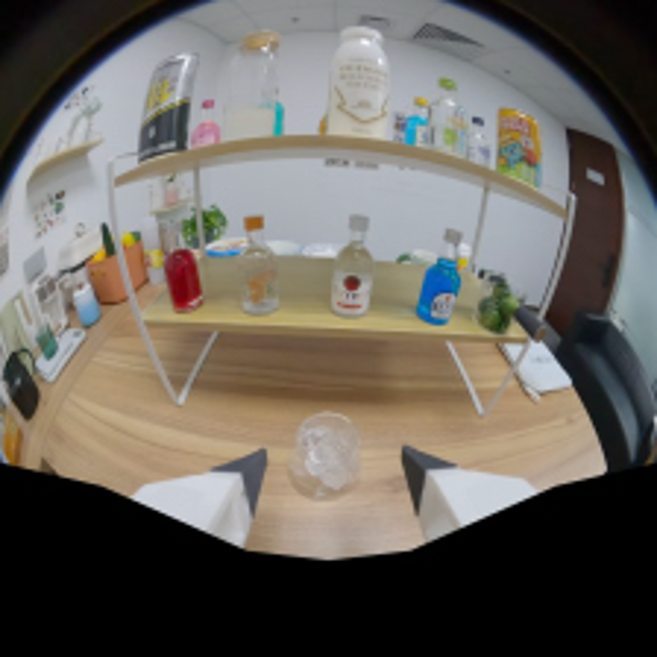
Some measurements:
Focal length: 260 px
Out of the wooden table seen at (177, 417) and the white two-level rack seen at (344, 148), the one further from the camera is the wooden table.
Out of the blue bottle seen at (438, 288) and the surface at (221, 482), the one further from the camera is the blue bottle seen at (438, 288).
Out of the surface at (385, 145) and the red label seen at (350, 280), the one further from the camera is the red label seen at (350, 280).
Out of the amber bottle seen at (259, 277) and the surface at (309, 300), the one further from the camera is the surface at (309, 300).
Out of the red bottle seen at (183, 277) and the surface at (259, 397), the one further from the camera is the surface at (259, 397).
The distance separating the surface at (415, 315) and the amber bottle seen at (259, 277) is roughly 168 millimeters.
